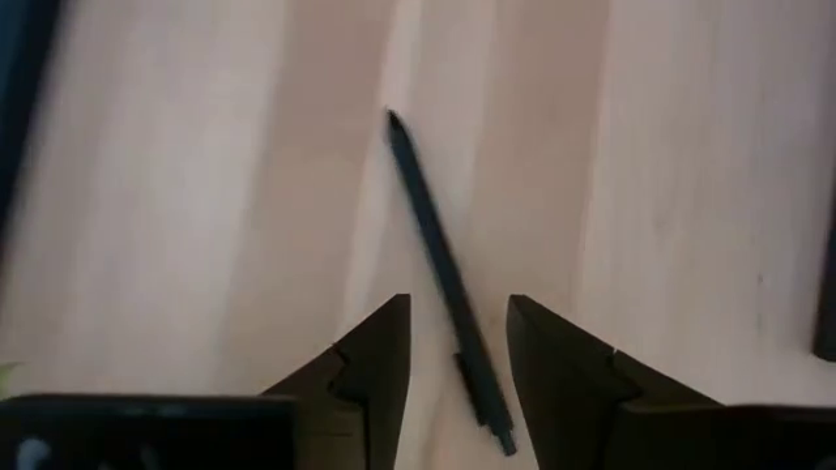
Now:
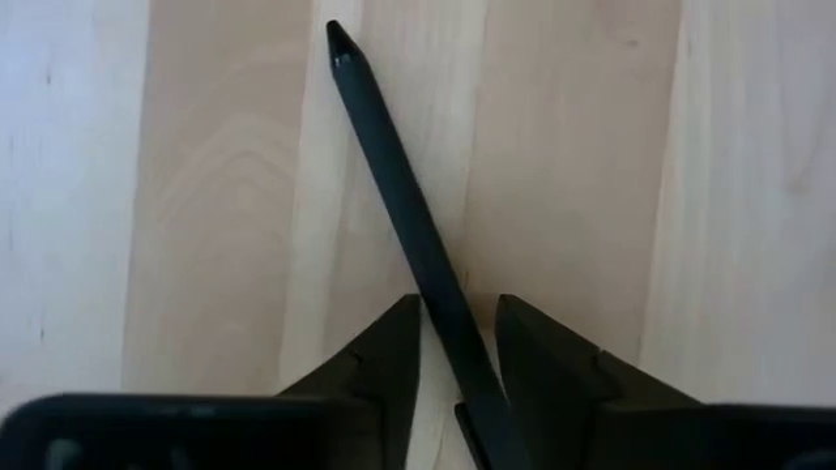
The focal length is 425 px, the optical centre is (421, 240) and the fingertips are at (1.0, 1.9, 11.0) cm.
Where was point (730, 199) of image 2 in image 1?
[622, 232]
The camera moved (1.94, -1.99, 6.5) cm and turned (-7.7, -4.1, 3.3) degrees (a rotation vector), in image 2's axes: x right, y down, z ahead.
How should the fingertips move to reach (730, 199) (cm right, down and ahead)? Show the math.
Match in image 1: (622, 232)
Lens distortion: small
Without the rotation = (622, 232) rotated by (7.7, 4.1, -3.3) degrees = (661, 160)
Shift in x = 661 - 730 = -69 px
Pixels from centre = 661 - 421 = 240 px
Depth = (focal length * move right - pixels from centre * move ahead) / shift = (425 * 1.94 - 240 * 6.5) / (-69) = (824.5 - 1560) / (-69) = -735.5 / (-69) = 10.7 cm
Right of the camera = (x - centre x) * depth / focal length = (730 - 421) * 10.7 / 425 = 7.8 cm
Down from the camera = (y - centre y) * depth / focal length = (199 - 240) * 10.7 / 425 = -1.0 cm
From the fingertips = (right, down, depth) - fingertips = (7.8, -1.0, 10.7) - (1.0, 1.9, 11.0) = (6.8, -2.9, -0.3) cm
Between the fingers? no
